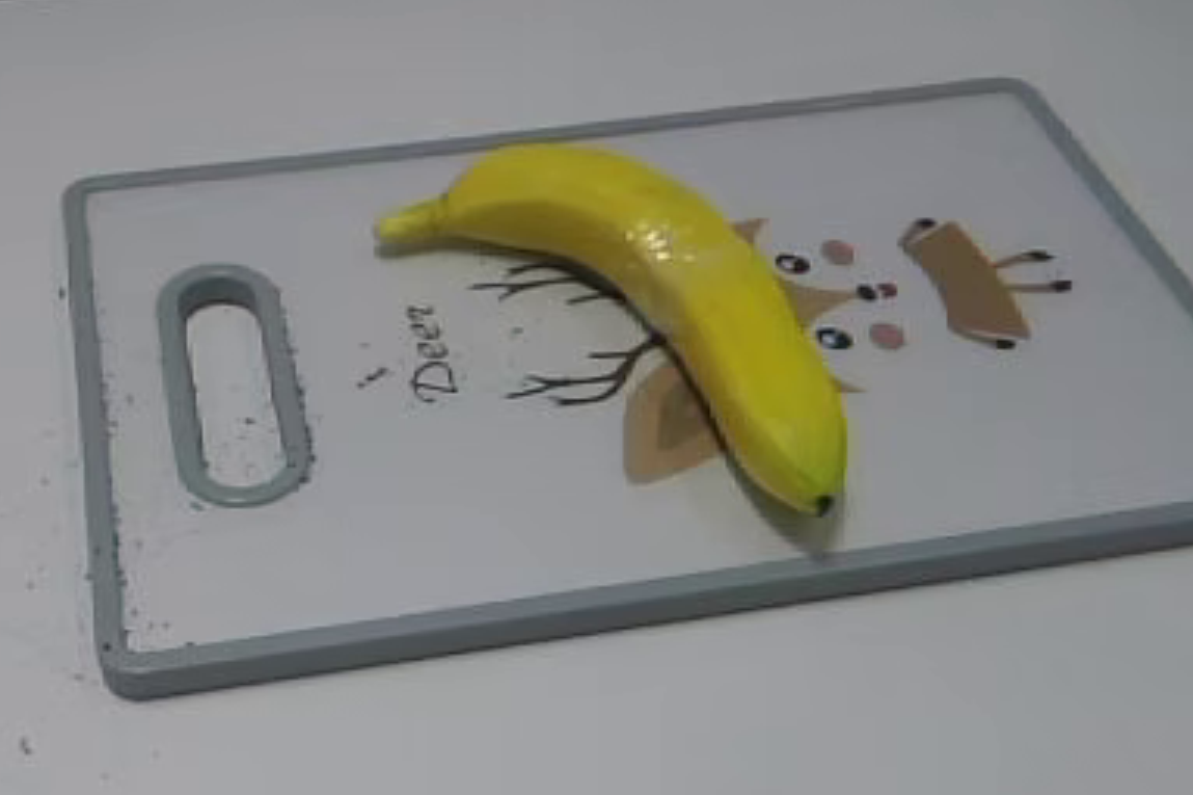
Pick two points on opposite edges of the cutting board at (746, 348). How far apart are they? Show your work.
Actual span: about 35.4 cm
Opposite edges: (85, 443), (1189, 285)
Span in the image = sqrt((1189 - 85)^2 + (443 - 285)^2) = 1115 px
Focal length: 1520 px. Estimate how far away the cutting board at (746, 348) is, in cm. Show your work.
Distance = focal length * actual span / span in the image = 1520 * 35.4 / 1115 = 48.3 cm
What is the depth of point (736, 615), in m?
0.424
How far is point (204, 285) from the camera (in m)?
0.511
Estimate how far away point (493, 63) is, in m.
0.594
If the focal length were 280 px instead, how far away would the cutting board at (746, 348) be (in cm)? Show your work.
Distance = focal length * actual span / span in the image = 280 * 35.4 / 1115 = 8.9 cm
